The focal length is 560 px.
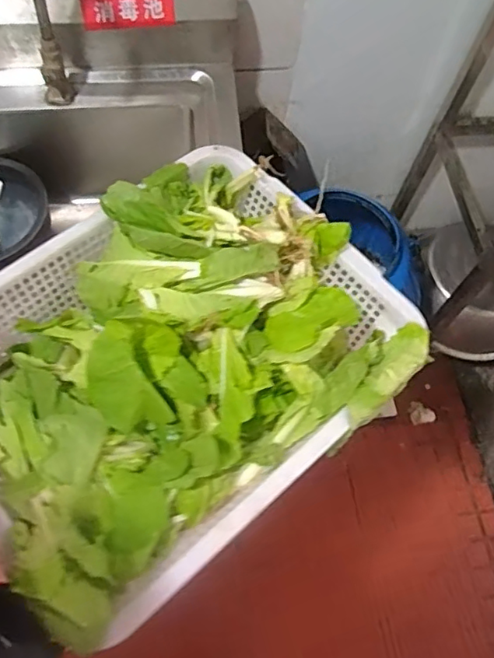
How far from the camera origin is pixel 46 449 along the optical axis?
590 millimetres

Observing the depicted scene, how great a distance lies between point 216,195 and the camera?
0.729 m

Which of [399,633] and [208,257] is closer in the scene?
[208,257]

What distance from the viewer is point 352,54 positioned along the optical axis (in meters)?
1.179

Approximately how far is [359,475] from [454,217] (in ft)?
2.507

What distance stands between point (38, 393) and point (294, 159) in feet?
2.587

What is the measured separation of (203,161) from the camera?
0.727 meters

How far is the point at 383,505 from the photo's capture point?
60.39 inches

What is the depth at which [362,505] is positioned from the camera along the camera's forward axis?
1.531 m

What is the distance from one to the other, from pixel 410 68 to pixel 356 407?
3.000ft

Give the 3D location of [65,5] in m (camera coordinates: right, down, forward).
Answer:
(-0.296, -0.529, 0.864)

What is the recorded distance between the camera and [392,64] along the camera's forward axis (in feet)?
3.913

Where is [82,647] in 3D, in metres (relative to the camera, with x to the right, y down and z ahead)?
(-0.140, 0.269, 0.489)

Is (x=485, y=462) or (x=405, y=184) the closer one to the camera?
(x=405, y=184)

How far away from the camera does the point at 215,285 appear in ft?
2.099

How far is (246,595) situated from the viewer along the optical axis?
1.438 meters

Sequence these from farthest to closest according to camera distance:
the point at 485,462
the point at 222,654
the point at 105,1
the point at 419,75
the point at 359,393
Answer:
the point at 485,462, the point at 222,654, the point at 419,75, the point at 105,1, the point at 359,393

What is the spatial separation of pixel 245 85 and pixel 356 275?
25.03 inches

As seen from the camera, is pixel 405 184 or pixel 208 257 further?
pixel 405 184

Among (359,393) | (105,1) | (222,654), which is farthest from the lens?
(222,654)

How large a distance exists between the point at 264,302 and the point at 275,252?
0.197 feet

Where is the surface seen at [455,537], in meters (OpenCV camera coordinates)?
(0.530, 0.527, 1.510)

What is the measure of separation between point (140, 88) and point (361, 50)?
50.6cm
